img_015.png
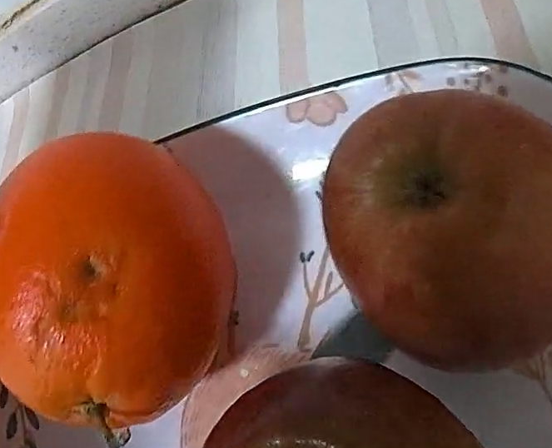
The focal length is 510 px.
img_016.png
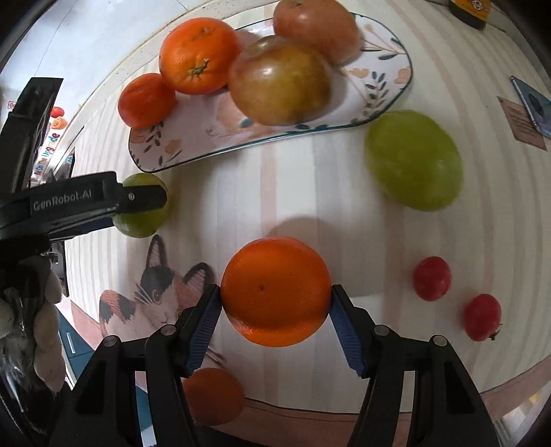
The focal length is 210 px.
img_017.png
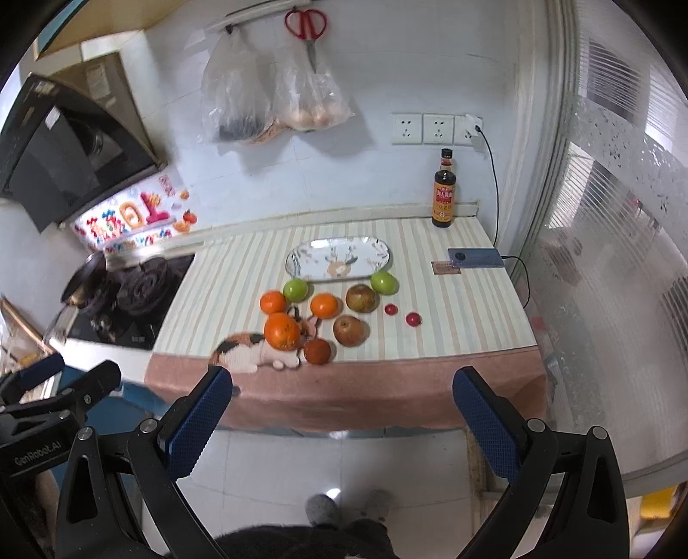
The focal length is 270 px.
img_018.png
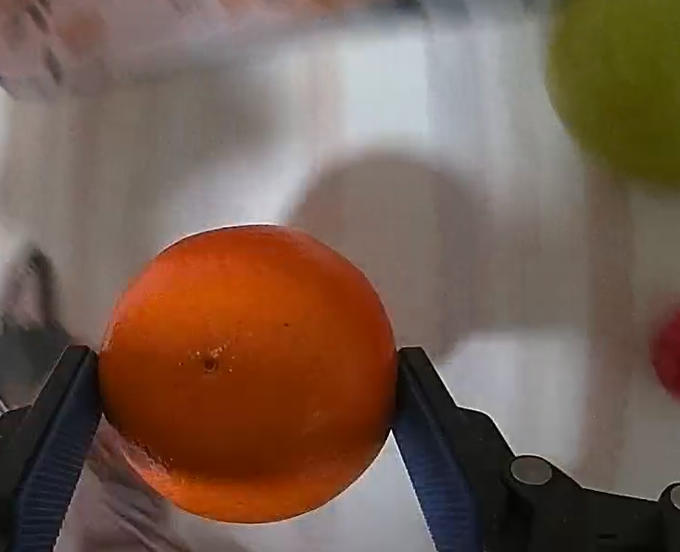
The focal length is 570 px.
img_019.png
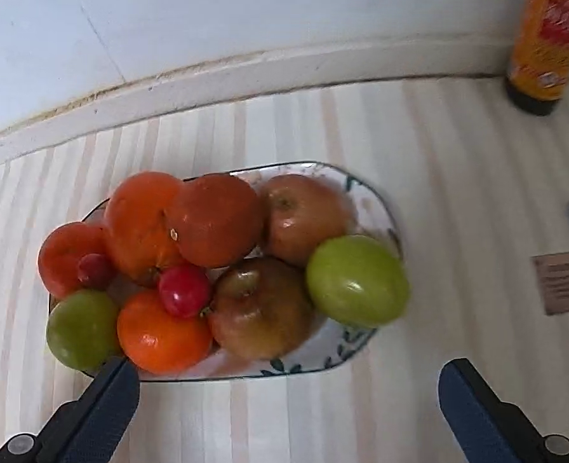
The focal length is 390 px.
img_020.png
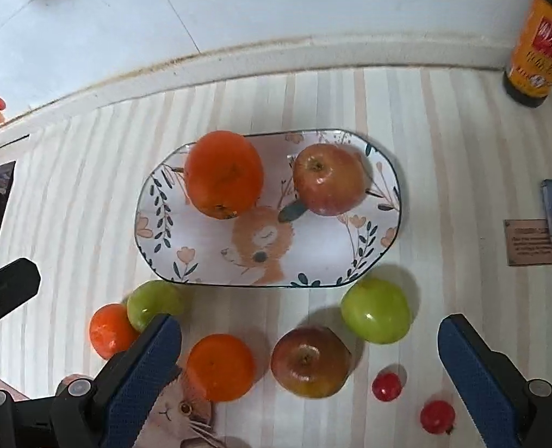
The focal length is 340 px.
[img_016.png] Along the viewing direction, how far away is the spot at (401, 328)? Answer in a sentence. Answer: The spot at (401, 328) has a depth from the camera of 4.5 inches.
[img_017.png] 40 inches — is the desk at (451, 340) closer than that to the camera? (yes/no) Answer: yes
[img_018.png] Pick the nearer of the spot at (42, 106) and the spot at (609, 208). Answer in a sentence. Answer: Of the spot at (42, 106) and the spot at (609, 208), nearest the camera position is the spot at (609, 208).
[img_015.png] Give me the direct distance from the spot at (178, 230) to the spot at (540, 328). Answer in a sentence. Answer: The distance of the spot at (178, 230) from the spot at (540, 328) is about 3.3 inches.
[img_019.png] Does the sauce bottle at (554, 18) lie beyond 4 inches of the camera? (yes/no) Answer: yes
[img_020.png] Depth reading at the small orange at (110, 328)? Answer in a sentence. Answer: Looking through the camera, the small orange at (110, 328) is about 11.8 inches away.
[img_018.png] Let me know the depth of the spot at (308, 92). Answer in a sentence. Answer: The z-distance from the camera to the spot at (308, 92) is 6.7 inches.
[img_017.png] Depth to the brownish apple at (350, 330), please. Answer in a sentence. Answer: The camera sees the brownish apple at (350, 330) at a depth of 20.5 inches.
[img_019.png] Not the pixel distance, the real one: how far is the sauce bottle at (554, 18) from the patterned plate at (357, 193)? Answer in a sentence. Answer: The estimated distance from the patterned plate at (357, 193) to the sauce bottle at (554, 18) is 9.0 inches.
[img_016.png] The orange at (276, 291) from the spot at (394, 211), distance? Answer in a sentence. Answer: A string stretched from the orange at (276, 291) to the spot at (394, 211) would measure 3.6 inches.
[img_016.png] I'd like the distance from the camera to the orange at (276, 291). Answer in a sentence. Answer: Judging by eye, the orange at (276, 291) is 3.5 inches from the camera.
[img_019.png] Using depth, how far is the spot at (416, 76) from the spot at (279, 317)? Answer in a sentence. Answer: The spot at (416, 76) and the spot at (279, 317) are 11.5 inches apart.
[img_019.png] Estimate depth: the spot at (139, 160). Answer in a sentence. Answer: The distance between the lens and the spot at (139, 160) is 14.5 inches.
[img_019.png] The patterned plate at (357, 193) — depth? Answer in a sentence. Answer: The photo places the patterned plate at (357, 193) at a depth of 11.1 inches.
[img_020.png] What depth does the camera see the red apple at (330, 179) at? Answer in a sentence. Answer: In camera coordinates, the red apple at (330, 179) has a depth of 10.7 inches.
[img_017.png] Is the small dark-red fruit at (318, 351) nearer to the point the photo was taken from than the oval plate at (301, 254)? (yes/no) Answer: yes
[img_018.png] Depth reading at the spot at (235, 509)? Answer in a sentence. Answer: The distance from the camera to the spot at (235, 509) is 3.7 inches.
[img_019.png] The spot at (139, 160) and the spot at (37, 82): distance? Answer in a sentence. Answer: A string stretched from the spot at (139, 160) to the spot at (37, 82) would measure 6.0 inches.
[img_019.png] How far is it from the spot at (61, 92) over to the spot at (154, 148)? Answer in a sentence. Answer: The Euclidean distance from the spot at (61, 92) to the spot at (154, 148) measures 5.2 inches.
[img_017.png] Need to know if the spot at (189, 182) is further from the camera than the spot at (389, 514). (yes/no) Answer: no
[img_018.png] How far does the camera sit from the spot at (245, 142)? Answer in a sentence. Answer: Along the camera's viewing axis, the spot at (245, 142) is 6.9 inches out.
